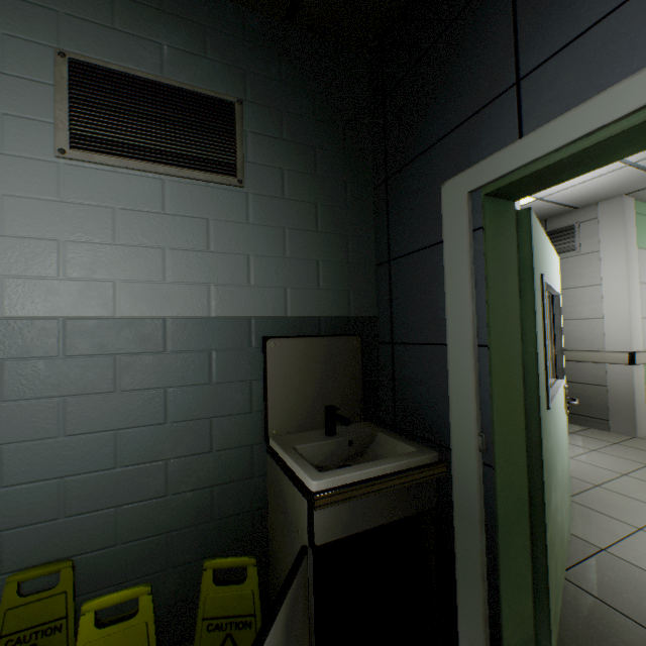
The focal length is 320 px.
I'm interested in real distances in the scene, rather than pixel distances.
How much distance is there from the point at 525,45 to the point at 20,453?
2471 millimetres

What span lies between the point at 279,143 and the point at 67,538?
212 centimetres

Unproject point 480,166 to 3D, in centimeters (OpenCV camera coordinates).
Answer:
(64, -64, 132)

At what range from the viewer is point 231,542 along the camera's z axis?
1615 millimetres

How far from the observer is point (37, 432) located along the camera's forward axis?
132 centimetres

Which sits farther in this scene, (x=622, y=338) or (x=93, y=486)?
(x=622, y=338)

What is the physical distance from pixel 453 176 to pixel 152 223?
1.41 meters

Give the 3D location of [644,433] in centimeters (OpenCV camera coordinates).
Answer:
(438, 151, 440)

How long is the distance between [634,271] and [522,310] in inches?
180

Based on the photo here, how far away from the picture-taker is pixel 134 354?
147 cm

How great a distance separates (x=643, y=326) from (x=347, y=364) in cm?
514

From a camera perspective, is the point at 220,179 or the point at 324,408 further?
the point at 324,408

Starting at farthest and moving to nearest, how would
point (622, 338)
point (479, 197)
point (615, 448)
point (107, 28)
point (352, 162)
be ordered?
point (622, 338) > point (615, 448) > point (352, 162) > point (107, 28) > point (479, 197)

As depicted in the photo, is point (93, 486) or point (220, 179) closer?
point (93, 486)

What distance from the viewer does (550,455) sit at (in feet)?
5.38

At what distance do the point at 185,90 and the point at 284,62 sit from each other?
617mm

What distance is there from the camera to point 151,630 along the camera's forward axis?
114 cm

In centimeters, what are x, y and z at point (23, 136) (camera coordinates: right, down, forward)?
(-124, -77, 134)

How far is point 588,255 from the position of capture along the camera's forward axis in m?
4.80

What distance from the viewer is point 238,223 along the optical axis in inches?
66.6

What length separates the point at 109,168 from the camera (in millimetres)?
1459

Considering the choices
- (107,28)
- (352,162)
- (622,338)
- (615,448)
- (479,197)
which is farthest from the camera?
(622,338)

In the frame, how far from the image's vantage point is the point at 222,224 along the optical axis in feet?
5.44
